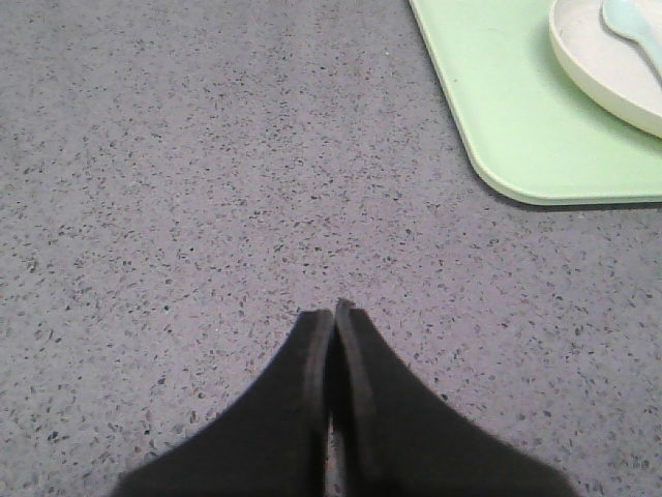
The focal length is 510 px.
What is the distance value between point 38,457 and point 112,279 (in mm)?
76

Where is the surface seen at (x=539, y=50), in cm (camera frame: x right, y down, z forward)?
(15.2, -12.8, 37.4)

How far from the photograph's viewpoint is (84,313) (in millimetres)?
219

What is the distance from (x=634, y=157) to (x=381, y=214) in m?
0.16

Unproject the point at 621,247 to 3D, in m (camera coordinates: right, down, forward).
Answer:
(0.150, 0.012, 0.265)

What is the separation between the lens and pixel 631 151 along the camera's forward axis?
309 millimetres

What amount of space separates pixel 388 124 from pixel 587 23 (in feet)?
0.66

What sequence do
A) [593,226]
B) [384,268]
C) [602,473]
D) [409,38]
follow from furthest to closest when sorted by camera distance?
[409,38], [593,226], [384,268], [602,473]

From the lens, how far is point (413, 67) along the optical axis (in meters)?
0.35

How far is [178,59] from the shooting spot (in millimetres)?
340

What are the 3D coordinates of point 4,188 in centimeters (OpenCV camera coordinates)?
(-16.6, -1.8, 25.9)

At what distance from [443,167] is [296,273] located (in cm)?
11.2

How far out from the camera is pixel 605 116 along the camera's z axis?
330mm

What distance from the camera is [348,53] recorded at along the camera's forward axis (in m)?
0.36

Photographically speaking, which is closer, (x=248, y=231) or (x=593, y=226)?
(x=248, y=231)

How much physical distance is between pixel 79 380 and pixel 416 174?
0.632 ft

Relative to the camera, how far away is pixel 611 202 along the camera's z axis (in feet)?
0.90

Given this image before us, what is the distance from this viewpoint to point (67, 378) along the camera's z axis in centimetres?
20.0

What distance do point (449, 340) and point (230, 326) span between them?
3.78 inches

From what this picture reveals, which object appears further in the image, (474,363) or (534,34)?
(534,34)

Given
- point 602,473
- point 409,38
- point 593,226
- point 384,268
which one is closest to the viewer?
point 602,473

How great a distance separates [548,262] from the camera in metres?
0.26

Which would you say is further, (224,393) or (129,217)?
(129,217)
